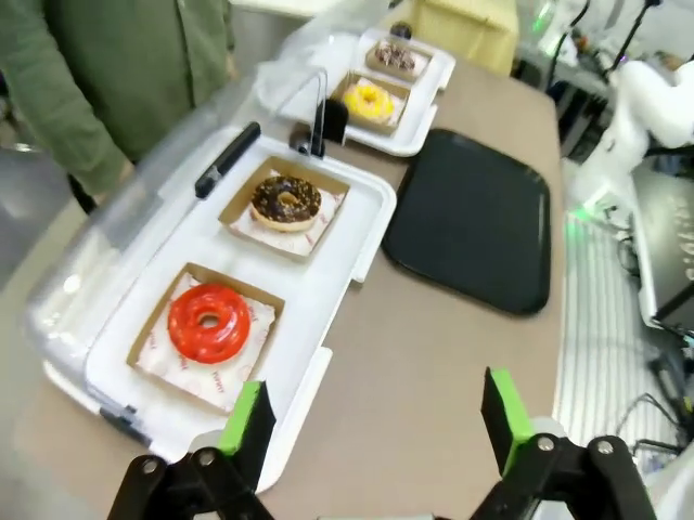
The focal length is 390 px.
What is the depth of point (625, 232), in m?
0.85
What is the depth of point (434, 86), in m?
0.78
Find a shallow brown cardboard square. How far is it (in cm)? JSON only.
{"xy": [201, 273], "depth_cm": 43.7}
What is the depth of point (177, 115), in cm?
54.7
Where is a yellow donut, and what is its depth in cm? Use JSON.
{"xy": [370, 102], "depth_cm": 67.9}
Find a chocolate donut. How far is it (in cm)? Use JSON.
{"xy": [285, 205], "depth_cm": 50.0}
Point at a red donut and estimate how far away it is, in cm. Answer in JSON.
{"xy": [206, 343], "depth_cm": 38.3}
